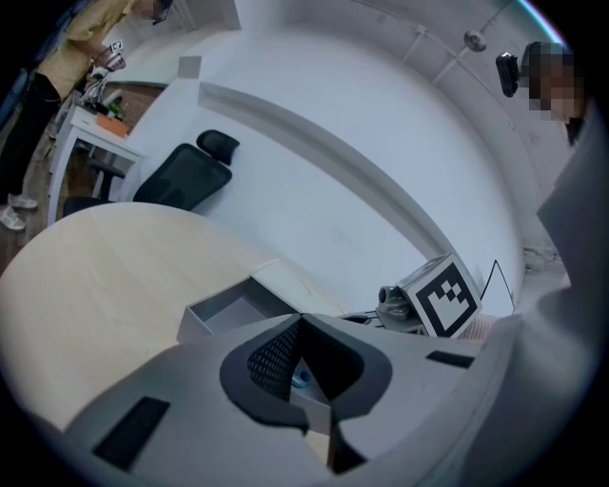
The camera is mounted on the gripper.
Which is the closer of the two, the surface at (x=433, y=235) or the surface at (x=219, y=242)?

surface at (x=219, y=242)

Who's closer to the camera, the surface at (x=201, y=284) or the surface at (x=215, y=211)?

surface at (x=201, y=284)

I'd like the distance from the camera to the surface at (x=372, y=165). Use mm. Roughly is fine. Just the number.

753

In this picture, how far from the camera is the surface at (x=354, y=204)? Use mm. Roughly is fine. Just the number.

913

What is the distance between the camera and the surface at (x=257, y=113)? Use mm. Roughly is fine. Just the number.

871

